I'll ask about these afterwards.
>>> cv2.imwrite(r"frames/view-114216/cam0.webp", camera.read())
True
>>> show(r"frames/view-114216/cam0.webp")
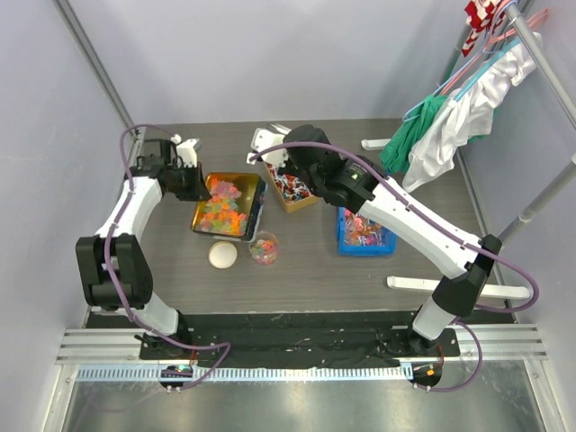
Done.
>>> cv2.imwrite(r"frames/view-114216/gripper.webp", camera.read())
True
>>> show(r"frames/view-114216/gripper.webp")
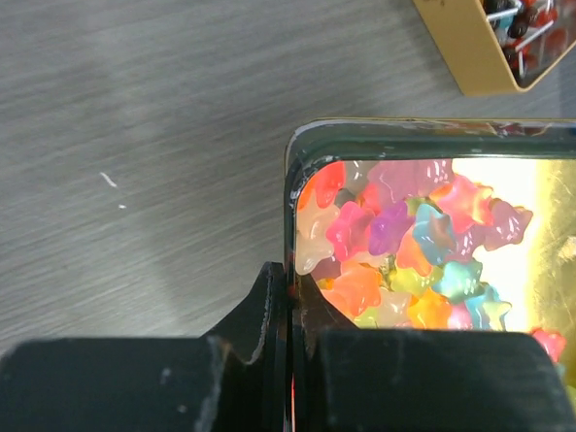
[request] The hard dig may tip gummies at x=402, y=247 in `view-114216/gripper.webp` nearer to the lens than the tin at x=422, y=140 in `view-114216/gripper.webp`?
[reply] nope
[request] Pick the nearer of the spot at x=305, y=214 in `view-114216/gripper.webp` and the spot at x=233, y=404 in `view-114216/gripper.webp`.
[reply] the spot at x=233, y=404 in `view-114216/gripper.webp`
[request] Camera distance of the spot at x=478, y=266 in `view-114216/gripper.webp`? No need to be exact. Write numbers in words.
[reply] sixteen centimetres
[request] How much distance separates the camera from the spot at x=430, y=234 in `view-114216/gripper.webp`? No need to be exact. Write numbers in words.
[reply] fifteen centimetres
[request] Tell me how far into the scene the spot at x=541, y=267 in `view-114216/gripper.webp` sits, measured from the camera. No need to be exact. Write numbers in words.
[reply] sixteen centimetres
